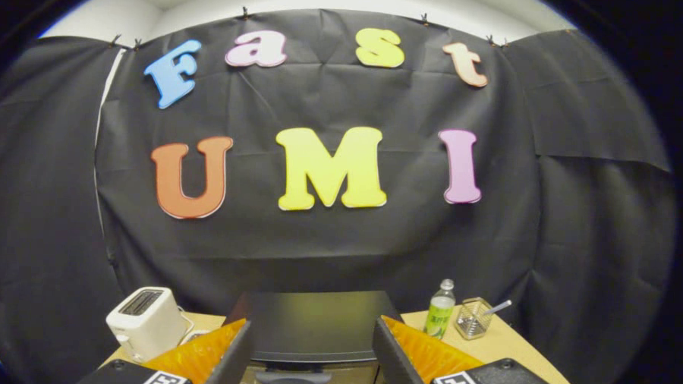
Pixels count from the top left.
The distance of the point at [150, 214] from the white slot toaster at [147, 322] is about 49.0 cm.
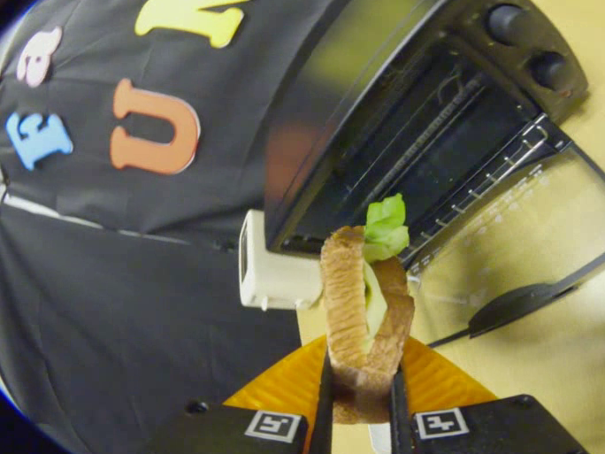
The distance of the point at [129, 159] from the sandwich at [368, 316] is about 92.3 cm.
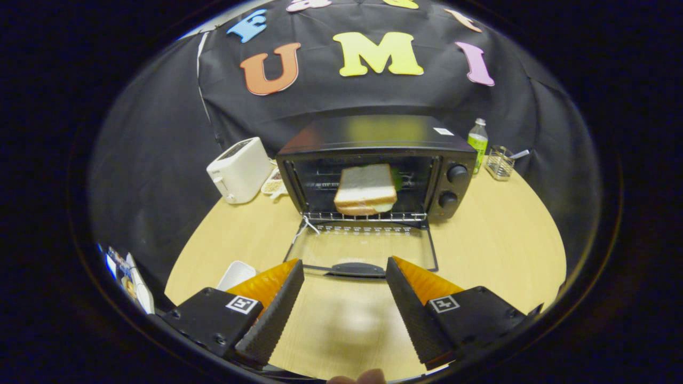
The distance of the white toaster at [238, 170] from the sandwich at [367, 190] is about 35.8 cm.
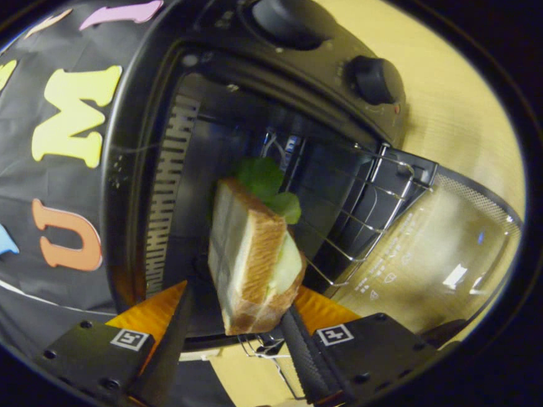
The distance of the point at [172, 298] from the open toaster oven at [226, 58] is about 14.3 cm.
